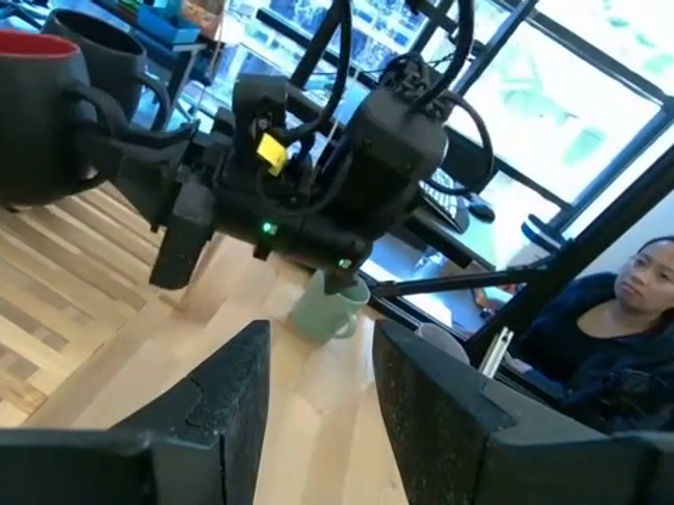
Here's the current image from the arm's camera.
For the fingertips to be even with the black mug @ (10, 97), the arm must advance 21 cm.
The tool-frame vertical offset from the gripper line to the black mug @ (10, 97) comes out to 5 cm up.
Centering the claw on the handle @ (79, 91) means moving it 14 cm to the left and 6 cm up.
Counting only the direction the gripper points, the handle @ (79, 91) is ahead of the jaw tips by 22 cm.
To reach the black mug @ (10, 97), the hand has to go left.
